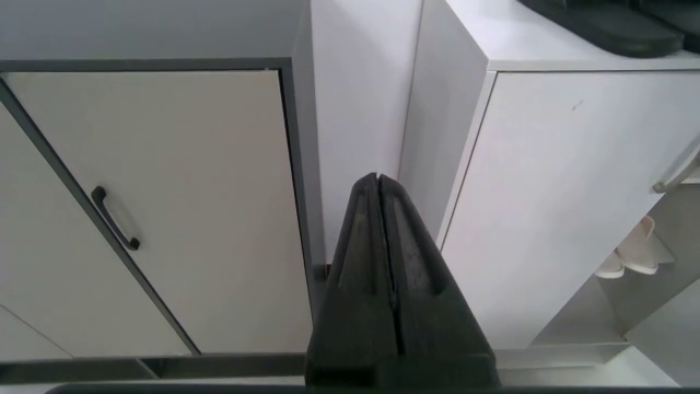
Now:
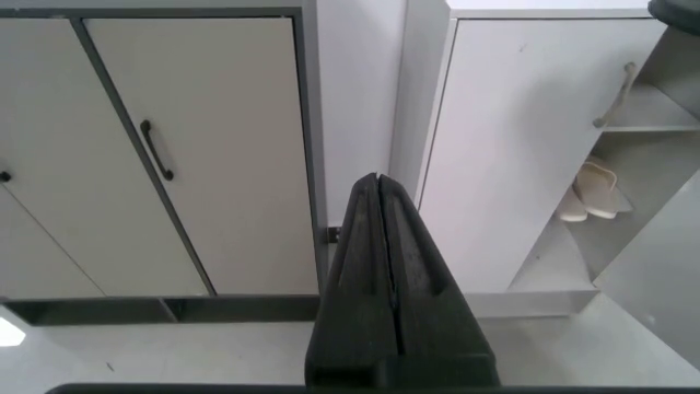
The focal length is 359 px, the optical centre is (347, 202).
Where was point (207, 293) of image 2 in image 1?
[189, 353]
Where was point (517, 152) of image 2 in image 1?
[557, 217]
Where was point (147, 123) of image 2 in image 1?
[100, 189]
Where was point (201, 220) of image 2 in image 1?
[178, 286]
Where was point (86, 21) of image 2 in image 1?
[6, 76]
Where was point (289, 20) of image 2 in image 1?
[275, 73]
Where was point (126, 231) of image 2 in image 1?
[89, 298]
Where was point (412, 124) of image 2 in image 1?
[427, 175]
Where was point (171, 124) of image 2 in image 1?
[131, 191]
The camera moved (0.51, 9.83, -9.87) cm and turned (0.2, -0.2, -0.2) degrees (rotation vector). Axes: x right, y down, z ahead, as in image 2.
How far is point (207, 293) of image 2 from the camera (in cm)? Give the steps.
Match in image 1: (189, 353)
Lens distortion: small
Without the rotation = (189, 353) rotated by (-0.2, 0.2, 0.2) degrees = (190, 354)
Parallax in y = 354 - 293 = 61 px
Pixels from centre = 354 - 202 = 152 px
Depth = (focal length * move down - pixels from centre * move ahead) / parallax = (359 * 9.83 - 152 * (-9.87)) / 61 = (3528.97 - (-1500.24)) / 61 = 5029.21 / 61 = 82.4 cm
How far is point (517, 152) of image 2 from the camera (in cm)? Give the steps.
Match in image 1: (557, 217)
Lens distortion: small
Without the rotation = (557, 217) rotated by (-0.2, 0.2, 0.2) degrees = (559, 219)
Parallax in y = 219 - 152 = 67 px
Pixels from centre = 219 - 202 = 17 px
Depth = (focal length * move down - pixels from centre * move ahead) / parallax = (359 * 9.83 - 17 * (-9.87)) / 67 = (3528.97 - (-167.79)) / 67 = 3696.76 / 67 = 55.2 cm
